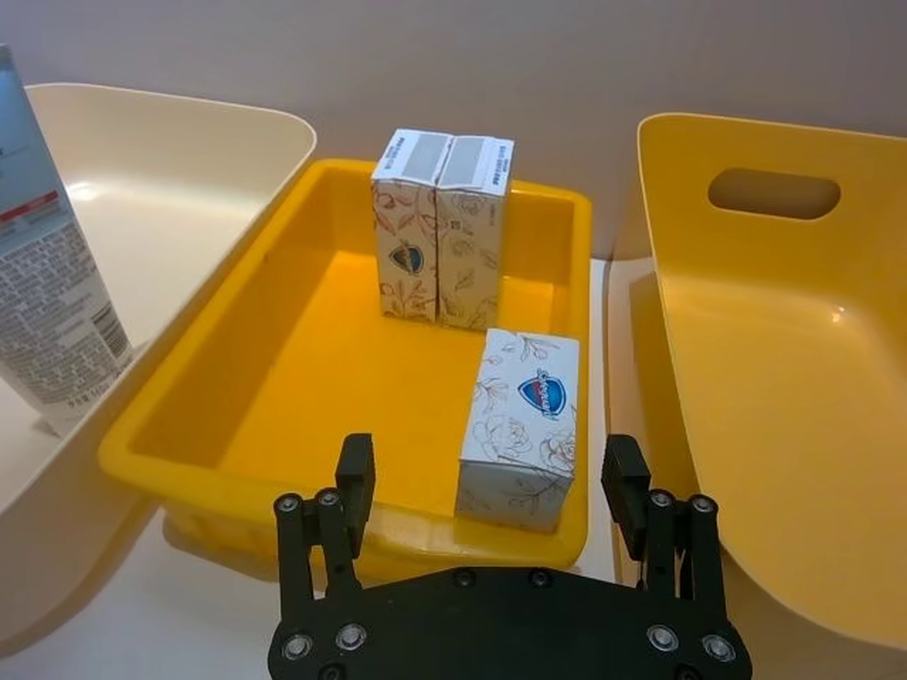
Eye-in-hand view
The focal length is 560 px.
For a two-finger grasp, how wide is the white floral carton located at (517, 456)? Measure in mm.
35 mm
